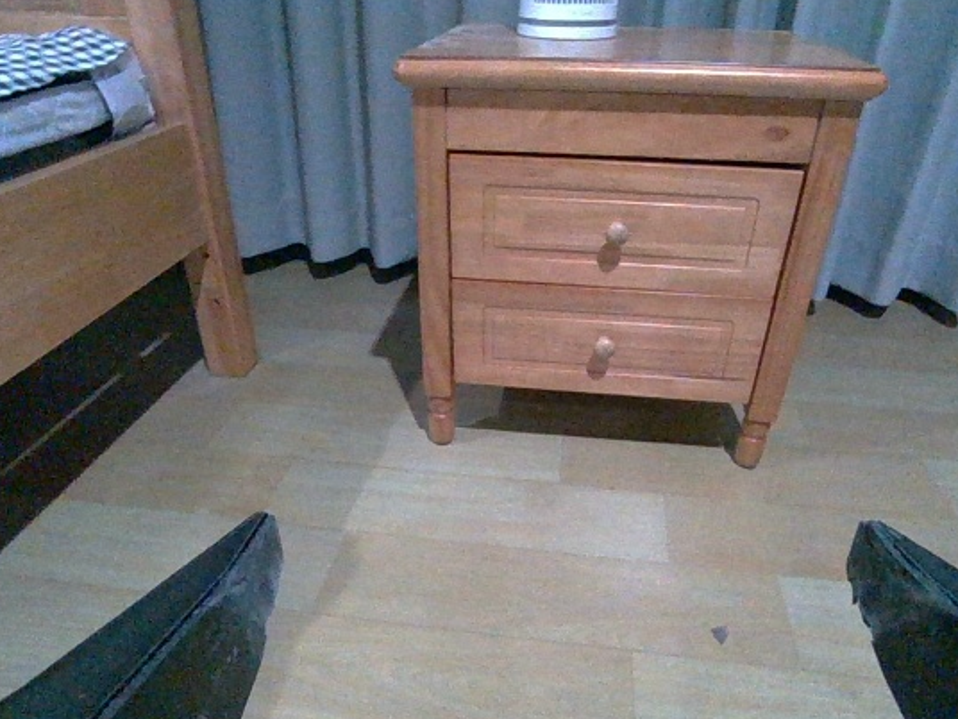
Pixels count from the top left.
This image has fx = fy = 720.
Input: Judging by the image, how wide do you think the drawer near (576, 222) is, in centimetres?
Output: roughly 13.6 centimetres
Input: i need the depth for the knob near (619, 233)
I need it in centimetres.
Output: roughly 77.1 centimetres
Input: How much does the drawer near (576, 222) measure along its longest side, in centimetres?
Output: roughly 36.1 centimetres
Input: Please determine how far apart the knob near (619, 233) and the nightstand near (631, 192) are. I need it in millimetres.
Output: roughly 45 millimetres
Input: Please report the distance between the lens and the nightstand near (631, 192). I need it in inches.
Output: roughly 29.6 inches
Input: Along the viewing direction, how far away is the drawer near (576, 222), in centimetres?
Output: roughly 77.7 centimetres
